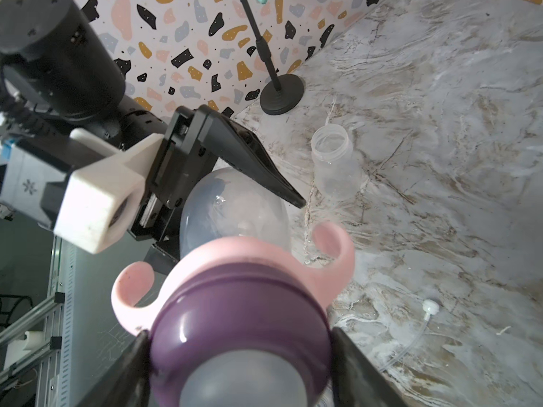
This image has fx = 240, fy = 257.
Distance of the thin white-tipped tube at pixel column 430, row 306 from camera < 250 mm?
No.
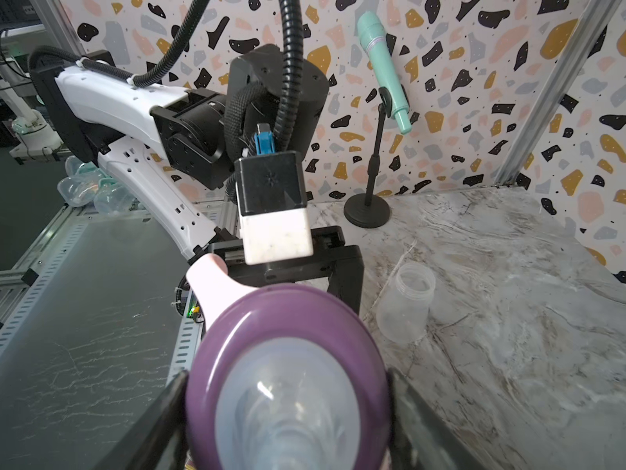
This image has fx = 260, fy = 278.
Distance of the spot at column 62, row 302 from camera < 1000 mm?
Yes.
